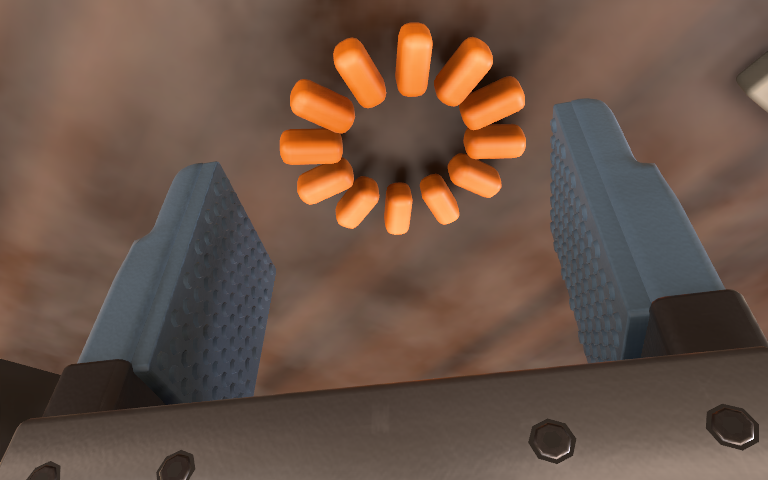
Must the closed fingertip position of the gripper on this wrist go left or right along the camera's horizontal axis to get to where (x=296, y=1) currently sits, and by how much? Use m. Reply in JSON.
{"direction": "left", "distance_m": 0.025}

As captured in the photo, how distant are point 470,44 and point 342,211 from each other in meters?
0.07

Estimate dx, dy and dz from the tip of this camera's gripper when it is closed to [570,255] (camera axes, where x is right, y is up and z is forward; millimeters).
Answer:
(35, -13, -16)

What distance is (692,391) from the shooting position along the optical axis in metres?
0.06

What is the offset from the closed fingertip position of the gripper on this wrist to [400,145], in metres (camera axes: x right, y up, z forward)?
(0.003, 0.020, 0.048)

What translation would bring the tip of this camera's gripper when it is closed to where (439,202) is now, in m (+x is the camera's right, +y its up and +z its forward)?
(0.015, 0.002, 0.046)

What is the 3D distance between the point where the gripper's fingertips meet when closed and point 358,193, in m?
0.04

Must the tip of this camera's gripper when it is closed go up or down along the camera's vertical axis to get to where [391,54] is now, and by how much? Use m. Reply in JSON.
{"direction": "up", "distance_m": 0.042}

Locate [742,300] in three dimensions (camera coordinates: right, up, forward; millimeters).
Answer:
(46, -8, 72)

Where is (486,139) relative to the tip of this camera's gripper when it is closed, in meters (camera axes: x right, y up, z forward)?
(0.027, 0.019, 0.031)

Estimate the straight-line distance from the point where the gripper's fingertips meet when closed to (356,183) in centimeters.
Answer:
4.7

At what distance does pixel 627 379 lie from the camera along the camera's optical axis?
0.206 feet

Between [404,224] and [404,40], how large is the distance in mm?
64

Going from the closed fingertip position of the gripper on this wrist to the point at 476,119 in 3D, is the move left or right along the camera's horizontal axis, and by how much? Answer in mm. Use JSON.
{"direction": "right", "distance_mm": 23}

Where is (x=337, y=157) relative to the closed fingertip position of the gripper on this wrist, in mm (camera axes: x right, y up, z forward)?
(-16, 14, 29)

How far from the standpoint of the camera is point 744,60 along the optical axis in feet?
0.52

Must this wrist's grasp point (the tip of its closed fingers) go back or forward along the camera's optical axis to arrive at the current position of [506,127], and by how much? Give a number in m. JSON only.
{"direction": "forward", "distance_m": 0.035}

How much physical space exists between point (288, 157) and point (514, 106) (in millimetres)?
63

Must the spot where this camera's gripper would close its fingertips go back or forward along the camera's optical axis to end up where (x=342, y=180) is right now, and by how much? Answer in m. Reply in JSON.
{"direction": "forward", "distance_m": 0.035}

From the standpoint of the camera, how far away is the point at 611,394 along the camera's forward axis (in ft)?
0.20
